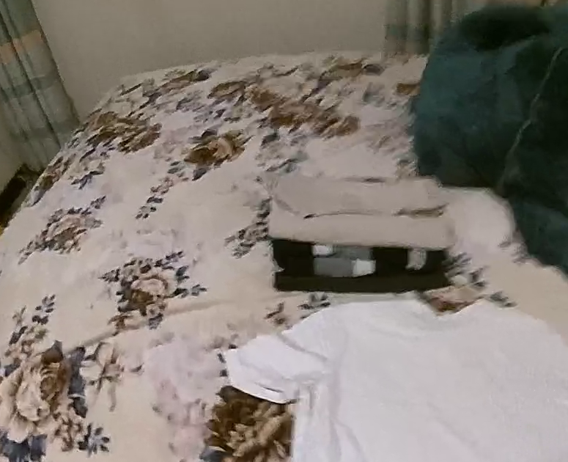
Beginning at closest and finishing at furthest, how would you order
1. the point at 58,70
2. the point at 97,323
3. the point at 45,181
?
1. the point at 97,323
2. the point at 45,181
3. the point at 58,70

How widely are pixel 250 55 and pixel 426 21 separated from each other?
29.94 inches

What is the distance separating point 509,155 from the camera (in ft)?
2.900

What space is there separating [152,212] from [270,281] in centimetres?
38.1

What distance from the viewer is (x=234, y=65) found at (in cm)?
164.1

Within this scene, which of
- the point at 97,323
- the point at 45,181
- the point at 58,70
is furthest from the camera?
the point at 58,70

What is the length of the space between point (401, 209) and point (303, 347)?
29.6 centimetres

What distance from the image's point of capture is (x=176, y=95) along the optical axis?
5.008 feet

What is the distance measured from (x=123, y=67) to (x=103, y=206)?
1210mm

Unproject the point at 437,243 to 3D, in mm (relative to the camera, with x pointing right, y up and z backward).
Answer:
(263, -13, -754)

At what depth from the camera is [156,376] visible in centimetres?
73.3

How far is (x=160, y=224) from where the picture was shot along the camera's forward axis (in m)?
1.023

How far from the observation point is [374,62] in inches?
59.34

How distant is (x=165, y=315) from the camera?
2.713ft

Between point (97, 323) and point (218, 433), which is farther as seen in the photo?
point (97, 323)

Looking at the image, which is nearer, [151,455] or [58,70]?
[151,455]

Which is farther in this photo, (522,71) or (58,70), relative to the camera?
(58,70)

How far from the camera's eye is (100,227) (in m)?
1.059

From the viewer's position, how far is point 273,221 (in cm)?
78.0

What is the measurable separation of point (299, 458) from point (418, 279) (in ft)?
1.272

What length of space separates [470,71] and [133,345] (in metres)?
0.981

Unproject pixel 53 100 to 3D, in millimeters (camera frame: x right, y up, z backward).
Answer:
(-1138, 722, -2020)

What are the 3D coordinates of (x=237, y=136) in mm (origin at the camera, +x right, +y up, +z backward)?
(-126, 266, -1244)
